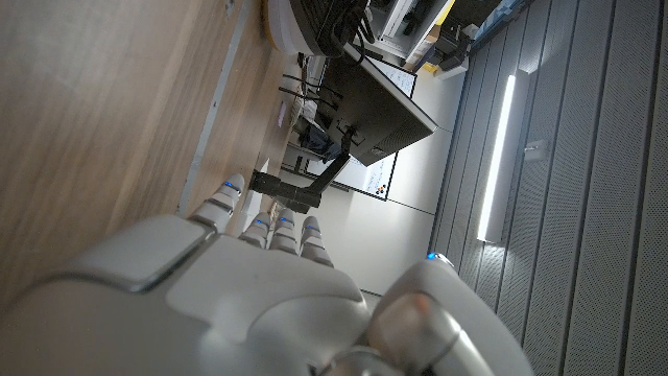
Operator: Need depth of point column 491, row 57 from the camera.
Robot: approximately 226.5 centimetres
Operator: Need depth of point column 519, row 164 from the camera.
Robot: approximately 162.9 centimetres
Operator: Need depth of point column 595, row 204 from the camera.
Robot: approximately 114.7 centimetres
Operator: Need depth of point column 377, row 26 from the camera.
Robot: approximately 227.9 centimetres
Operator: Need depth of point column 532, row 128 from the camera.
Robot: approximately 160.7 centimetres
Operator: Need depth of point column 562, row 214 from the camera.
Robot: approximately 127.7 centimetres
